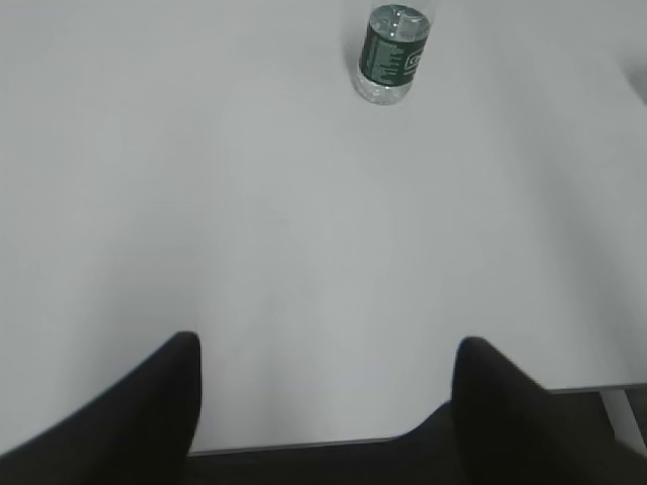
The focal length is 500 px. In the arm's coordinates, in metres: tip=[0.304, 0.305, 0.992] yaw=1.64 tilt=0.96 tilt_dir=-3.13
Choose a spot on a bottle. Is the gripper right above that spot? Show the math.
Bottle: pixel (392, 53)
Where the gripper would land: (298, 481)
Gap right in the picture ~ 0.072 m
Gap up in the picture ~ 0.350 m
Picture right, in the arm's axes = (cos(yaw), sin(yaw)) = (cos(1.64), sin(1.64)) = (-0.069, 0.998)
Picture up, in the arm's axes = (-sin(yaw), cos(yaw)) = (-0.998, -0.069)
Move = gap right * picture right + gap up * picture up = 0.072 * (-0.069, 0.998) + 0.350 * (-0.998, -0.069) = (-0.354, 0.048) m
Goal = tip + move = (0.304, 0.305) + (-0.354, 0.048) = (-0.050, 0.353) m
Distance to move = sqrt((-0.354)**2 + 0.048**2) = 0.357 m
Lined up (within 0.02 m)? 0.357 >= 0.02, so no
